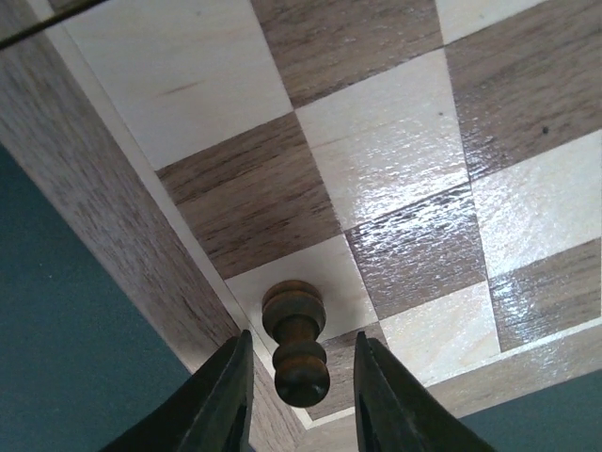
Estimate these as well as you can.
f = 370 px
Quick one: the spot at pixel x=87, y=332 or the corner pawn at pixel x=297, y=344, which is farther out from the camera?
The more distant is the spot at pixel x=87, y=332.
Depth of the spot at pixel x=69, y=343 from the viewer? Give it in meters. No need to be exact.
0.12 m from the camera.
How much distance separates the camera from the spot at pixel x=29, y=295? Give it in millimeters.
That's 113 mm.
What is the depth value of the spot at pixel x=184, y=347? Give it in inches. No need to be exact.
4 in.
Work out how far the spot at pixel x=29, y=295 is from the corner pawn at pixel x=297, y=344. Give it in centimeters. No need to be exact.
9 cm or so.
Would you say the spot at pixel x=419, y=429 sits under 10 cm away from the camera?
Yes
